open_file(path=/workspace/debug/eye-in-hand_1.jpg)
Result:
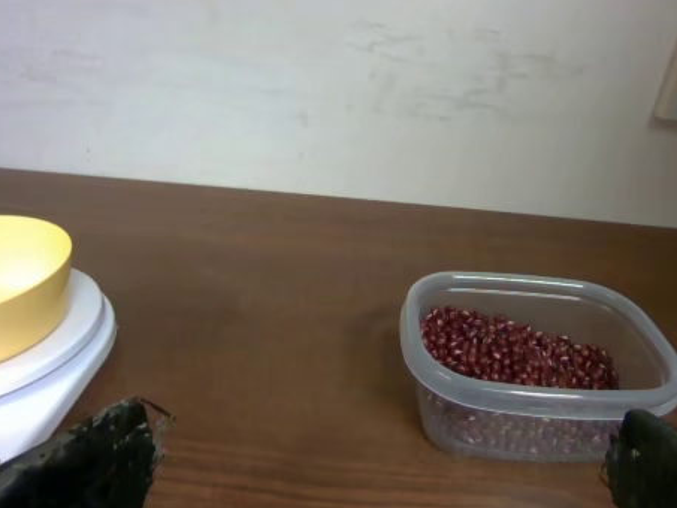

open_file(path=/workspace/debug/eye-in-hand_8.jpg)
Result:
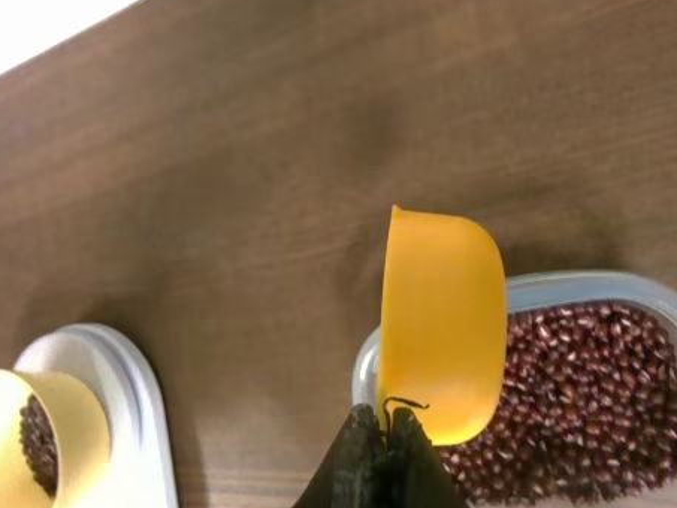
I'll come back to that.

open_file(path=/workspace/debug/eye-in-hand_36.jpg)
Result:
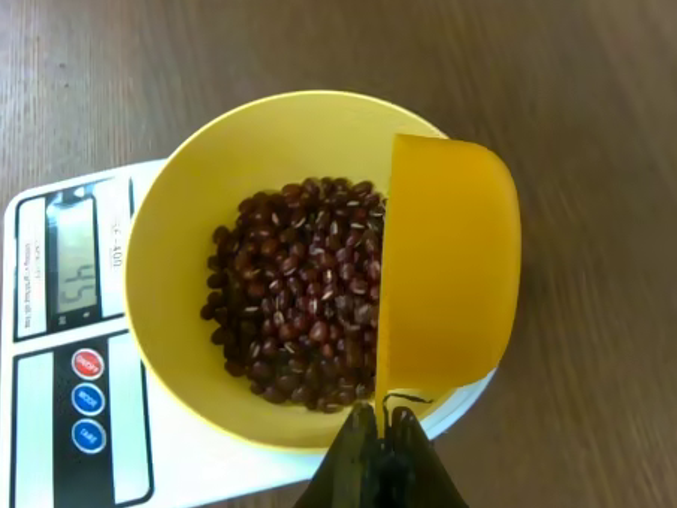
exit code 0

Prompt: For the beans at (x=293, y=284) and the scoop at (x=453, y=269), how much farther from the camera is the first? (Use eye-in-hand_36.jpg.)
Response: ~8.5 cm

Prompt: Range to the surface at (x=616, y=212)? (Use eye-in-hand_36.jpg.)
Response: ~24.9 cm

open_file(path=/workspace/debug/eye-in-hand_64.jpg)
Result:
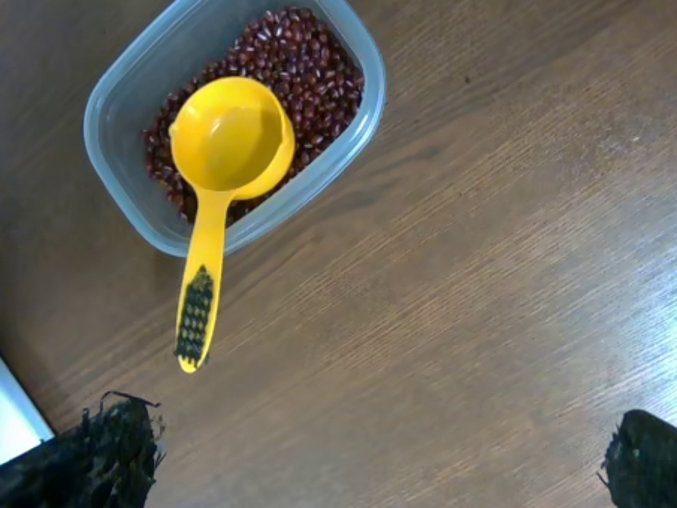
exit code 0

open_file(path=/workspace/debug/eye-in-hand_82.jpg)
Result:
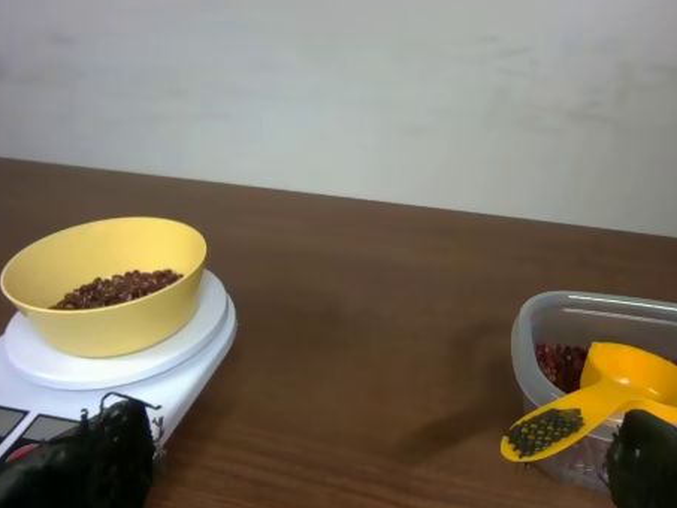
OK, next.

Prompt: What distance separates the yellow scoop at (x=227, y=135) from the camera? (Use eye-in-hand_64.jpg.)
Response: ~27.9 cm

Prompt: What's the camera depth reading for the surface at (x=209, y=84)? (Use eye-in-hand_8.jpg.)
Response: ~38.8 cm

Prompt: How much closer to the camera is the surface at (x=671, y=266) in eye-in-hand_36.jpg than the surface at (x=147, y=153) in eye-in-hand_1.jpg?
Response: 38.8 cm

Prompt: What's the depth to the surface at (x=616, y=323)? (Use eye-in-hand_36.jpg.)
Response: ~22.8 cm

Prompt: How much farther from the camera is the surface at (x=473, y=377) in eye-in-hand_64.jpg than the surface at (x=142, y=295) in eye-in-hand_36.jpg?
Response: 15.0 cm

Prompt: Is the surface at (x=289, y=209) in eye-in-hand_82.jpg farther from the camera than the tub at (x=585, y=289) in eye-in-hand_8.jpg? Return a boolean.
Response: True

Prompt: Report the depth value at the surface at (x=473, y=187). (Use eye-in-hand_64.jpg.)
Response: ~29.8 cm

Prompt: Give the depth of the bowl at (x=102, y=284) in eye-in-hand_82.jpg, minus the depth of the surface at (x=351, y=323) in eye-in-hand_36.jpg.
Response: 19.3 cm

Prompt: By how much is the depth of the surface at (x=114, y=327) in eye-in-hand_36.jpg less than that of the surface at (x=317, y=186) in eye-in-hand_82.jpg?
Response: 43.8 cm

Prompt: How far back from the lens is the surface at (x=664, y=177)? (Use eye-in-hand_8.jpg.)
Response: ~24.1 cm

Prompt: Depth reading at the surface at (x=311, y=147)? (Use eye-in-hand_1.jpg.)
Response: ~60.0 cm

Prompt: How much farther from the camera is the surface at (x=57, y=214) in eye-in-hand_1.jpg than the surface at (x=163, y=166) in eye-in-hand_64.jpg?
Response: 24.9 cm

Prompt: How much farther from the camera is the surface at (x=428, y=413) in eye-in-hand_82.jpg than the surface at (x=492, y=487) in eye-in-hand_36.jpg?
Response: 11.6 cm

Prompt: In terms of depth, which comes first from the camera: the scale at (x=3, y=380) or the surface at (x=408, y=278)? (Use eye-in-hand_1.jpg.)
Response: The scale at (x=3, y=380)

